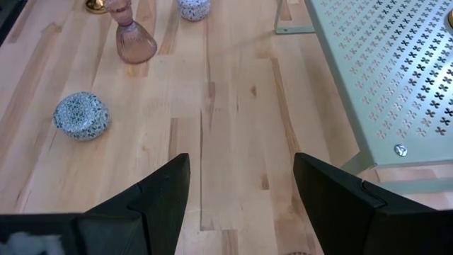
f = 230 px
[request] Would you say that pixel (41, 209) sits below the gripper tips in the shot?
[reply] yes
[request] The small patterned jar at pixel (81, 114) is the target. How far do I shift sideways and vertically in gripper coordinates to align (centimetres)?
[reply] left 19.9 cm and down 3.3 cm
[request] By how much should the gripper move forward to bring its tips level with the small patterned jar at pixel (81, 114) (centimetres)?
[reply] 18.7 cm
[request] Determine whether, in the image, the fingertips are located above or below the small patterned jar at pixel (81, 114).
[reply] below
